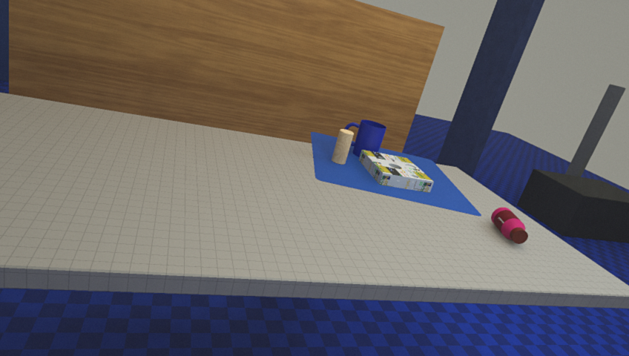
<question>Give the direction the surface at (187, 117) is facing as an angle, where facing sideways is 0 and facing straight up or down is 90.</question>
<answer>about 0°</answer>
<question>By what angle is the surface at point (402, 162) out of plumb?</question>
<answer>about 89°</answer>
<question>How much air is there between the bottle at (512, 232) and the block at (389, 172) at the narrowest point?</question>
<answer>about 15.0 cm</answer>
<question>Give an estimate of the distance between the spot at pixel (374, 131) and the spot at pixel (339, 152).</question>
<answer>about 13.7 cm</answer>
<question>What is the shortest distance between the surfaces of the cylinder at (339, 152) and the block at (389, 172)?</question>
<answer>about 5.3 cm</answer>
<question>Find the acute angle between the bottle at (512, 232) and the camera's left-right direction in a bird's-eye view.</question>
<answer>about 89°</answer>
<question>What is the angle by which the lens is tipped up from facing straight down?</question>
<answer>about 70°</answer>
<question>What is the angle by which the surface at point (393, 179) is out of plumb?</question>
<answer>about 0°</answer>
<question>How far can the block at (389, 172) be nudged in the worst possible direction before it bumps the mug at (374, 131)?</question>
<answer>about 1.4 cm</answer>
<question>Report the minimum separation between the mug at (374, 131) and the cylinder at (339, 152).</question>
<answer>about 8.6 cm</answer>
